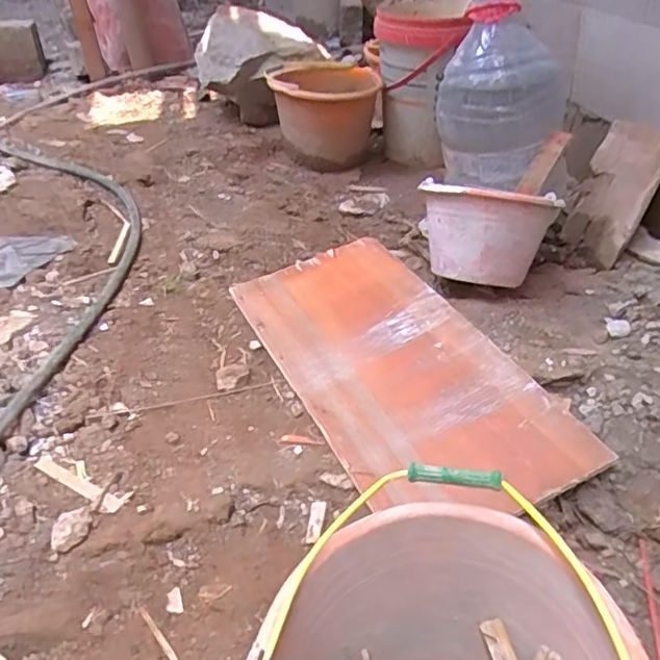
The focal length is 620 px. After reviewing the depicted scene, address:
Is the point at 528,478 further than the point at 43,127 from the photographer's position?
No

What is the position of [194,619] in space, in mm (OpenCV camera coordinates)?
(-162, 345, 736)

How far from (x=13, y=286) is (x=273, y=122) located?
3.189 feet

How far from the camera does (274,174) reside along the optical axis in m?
1.696

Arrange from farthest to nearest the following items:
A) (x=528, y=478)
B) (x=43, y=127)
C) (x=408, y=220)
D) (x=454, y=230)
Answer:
(x=43, y=127) → (x=408, y=220) → (x=454, y=230) → (x=528, y=478)

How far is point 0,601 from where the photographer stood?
758mm

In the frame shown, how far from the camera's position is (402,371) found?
0.964 metres

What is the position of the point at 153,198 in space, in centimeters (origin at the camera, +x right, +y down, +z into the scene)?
(-46.1, -34.4, 161.7)

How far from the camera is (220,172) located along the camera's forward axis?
1.719 m

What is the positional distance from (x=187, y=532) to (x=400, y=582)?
33.5cm

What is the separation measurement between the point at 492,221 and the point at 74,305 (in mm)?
839

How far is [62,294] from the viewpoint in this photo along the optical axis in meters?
1.304

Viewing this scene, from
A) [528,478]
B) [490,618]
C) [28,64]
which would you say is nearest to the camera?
[490,618]

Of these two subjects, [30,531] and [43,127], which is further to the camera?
[43,127]

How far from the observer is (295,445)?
89.3cm

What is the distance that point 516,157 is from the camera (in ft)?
4.087

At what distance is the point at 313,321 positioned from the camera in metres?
1.080

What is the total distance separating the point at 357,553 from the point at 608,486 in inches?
17.11

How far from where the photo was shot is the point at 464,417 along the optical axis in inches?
34.32

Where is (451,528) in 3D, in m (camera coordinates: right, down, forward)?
(0.108, 0.177, 0.552)

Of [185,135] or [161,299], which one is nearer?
[161,299]

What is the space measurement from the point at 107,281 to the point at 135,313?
6.52 inches

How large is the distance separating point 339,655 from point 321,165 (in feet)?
4.577
